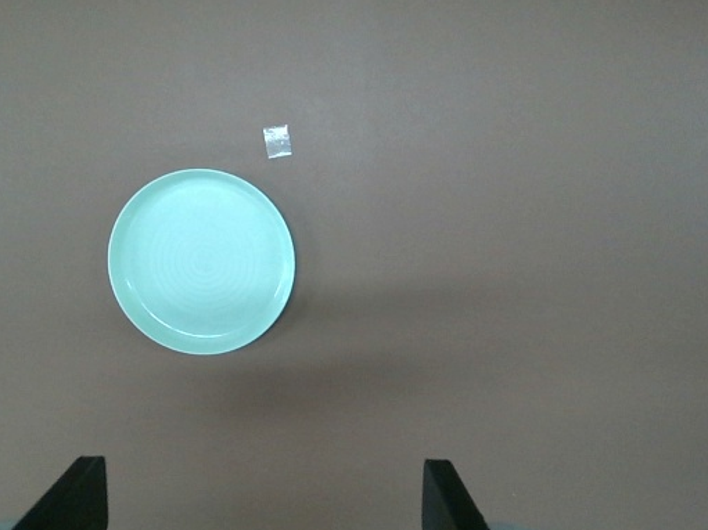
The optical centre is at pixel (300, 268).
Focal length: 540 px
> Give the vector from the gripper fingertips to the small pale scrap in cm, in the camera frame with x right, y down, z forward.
(-1.4, -19.1, 36.1)
